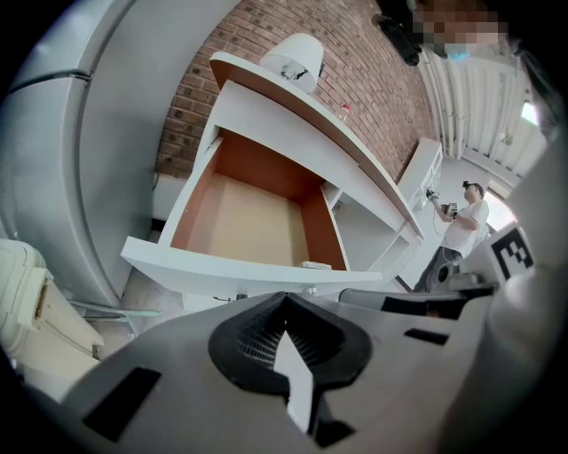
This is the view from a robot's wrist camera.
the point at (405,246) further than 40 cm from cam Yes.
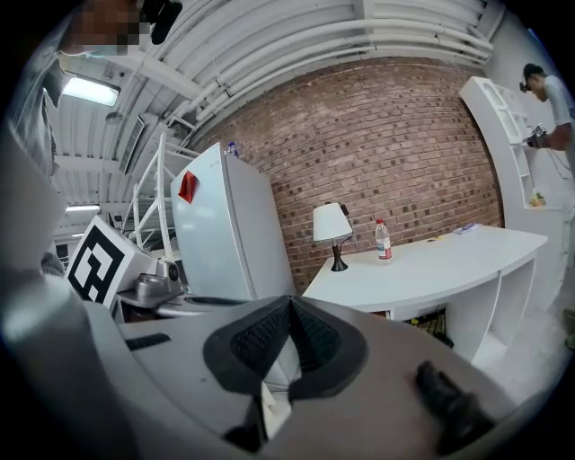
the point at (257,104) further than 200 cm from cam No.
